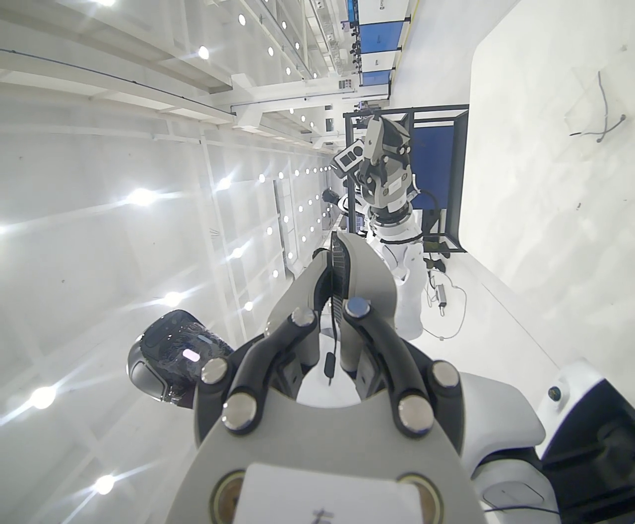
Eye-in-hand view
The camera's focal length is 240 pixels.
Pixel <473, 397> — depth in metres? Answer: 0.495
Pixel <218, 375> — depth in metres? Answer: 0.072
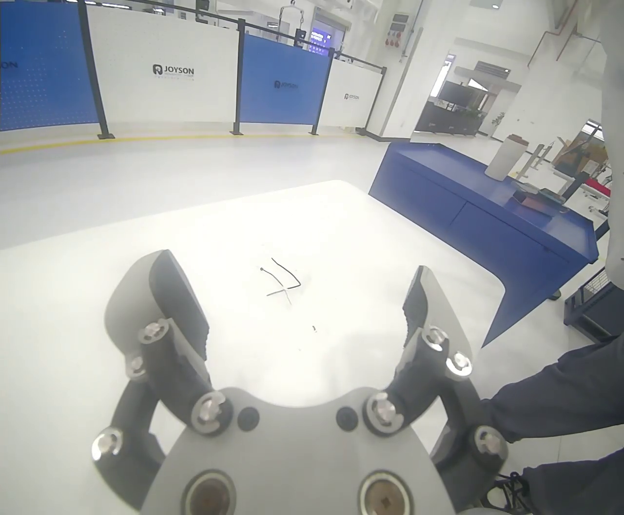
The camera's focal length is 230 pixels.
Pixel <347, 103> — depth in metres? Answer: 3.904
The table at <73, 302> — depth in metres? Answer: 0.310
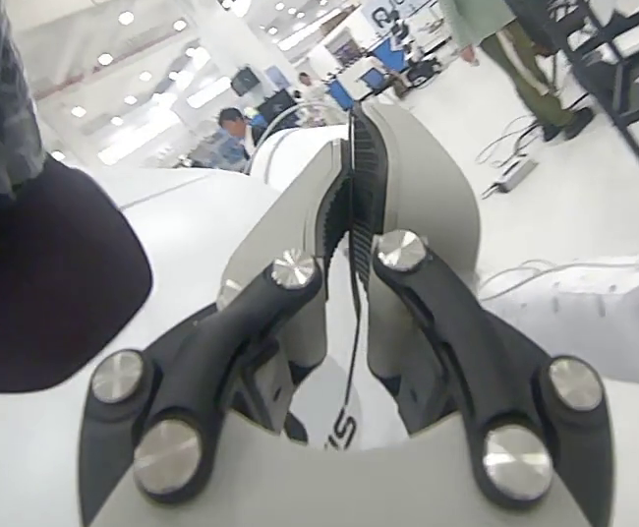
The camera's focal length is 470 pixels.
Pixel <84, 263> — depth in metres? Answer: 0.240
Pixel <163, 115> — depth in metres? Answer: 5.755
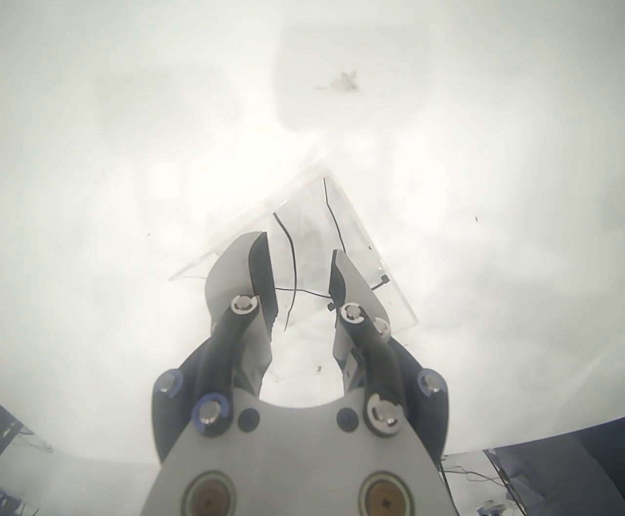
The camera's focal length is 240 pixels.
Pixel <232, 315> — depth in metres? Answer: 0.078
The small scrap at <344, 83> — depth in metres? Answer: 0.109
